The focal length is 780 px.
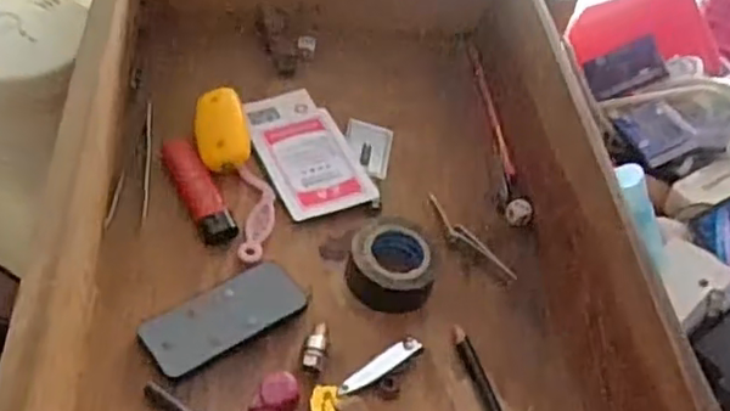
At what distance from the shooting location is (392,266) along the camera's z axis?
0.429 m

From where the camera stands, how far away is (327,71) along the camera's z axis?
57.3cm

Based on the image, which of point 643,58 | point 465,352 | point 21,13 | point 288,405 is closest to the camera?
point 288,405

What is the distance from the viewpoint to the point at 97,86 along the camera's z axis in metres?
0.399

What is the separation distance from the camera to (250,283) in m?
0.430

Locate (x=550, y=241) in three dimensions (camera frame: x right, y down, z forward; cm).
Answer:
(11.3, 2.2, 47.4)

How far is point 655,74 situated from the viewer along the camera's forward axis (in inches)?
23.35

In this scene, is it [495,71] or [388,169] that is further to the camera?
[495,71]

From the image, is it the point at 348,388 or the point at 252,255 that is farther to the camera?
the point at 252,255

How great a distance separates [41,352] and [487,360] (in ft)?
0.786

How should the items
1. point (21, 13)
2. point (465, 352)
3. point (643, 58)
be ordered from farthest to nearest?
point (643, 58)
point (21, 13)
point (465, 352)

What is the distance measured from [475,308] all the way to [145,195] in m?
0.208

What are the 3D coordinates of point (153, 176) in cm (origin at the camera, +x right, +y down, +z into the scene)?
(-13.0, -1.8, 47.8)

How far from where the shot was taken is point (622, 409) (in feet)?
1.250

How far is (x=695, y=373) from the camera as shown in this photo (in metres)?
0.330

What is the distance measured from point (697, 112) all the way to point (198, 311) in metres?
0.380

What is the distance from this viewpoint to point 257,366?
40.1 centimetres

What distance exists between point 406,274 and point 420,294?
0.077 feet

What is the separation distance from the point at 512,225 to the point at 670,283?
0.105 metres

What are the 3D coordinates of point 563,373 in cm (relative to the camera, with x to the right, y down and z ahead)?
(11.0, 9.3, 42.9)

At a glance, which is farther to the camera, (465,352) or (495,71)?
(495,71)

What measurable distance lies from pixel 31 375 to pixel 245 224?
0.187 meters

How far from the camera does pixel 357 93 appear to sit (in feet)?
1.865
